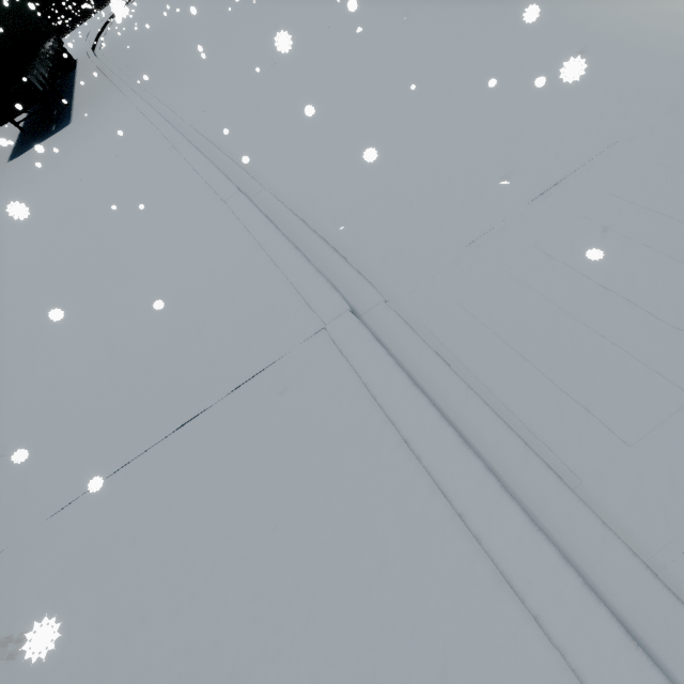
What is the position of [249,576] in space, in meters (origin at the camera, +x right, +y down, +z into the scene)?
(-0.71, 1.81, 2.63)

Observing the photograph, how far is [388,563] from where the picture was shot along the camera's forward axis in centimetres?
239

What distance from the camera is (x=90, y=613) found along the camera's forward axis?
287 centimetres

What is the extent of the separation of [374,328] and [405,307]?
44cm

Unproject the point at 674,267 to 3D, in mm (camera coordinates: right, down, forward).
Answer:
(3023, -674, 3105)

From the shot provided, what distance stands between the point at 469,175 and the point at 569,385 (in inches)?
124

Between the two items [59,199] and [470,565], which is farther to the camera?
[59,199]

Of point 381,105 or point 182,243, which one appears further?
point 381,105

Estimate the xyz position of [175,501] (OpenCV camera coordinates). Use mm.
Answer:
(-1539, 1480, 3168)

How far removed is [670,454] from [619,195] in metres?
2.80

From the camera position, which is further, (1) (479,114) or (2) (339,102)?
(2) (339,102)

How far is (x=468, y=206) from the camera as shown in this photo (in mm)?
4316

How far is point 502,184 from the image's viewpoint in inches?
171

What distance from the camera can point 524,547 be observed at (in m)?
2.18

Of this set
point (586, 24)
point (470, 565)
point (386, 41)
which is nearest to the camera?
point (470, 565)

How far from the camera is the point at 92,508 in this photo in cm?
341

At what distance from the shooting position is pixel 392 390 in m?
3.02

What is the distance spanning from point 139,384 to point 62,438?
42.8 inches

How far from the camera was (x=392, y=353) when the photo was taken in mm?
3484

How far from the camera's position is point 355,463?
2824 millimetres

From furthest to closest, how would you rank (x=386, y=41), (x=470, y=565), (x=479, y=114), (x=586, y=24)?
(x=386, y=41) > (x=586, y=24) > (x=479, y=114) > (x=470, y=565)

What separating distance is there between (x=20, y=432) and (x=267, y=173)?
5512mm

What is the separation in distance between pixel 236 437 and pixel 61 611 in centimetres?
202
